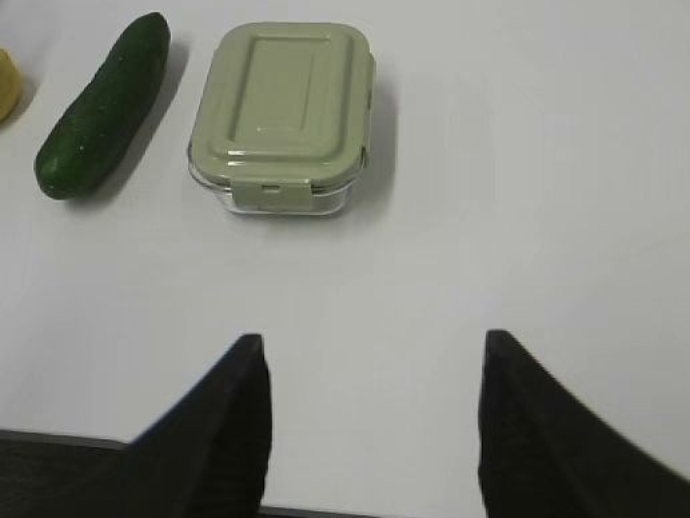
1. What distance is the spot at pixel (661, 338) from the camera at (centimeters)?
35.9cm or so.
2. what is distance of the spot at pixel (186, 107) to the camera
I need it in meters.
0.480m from the camera.
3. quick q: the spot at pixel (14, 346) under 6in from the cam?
No.
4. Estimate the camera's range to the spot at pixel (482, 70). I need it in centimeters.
I'd say 48.4cm.
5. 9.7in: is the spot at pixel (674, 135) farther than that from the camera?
Yes.
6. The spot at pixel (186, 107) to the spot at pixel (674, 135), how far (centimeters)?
Somewhere around 34.4cm.
